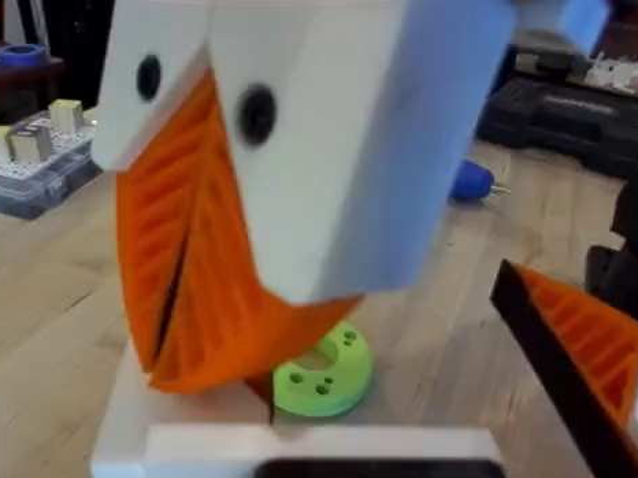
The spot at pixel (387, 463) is 213 mm above the table.
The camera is 279 mm above the table.
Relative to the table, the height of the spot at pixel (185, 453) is 213 mm.
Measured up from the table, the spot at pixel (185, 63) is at 259 mm.
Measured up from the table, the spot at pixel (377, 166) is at 255 mm.
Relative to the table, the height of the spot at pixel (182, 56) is 260 mm.
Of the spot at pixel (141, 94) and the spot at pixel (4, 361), the spot at pixel (141, 94) is higher.
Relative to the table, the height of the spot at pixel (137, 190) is 235 mm.
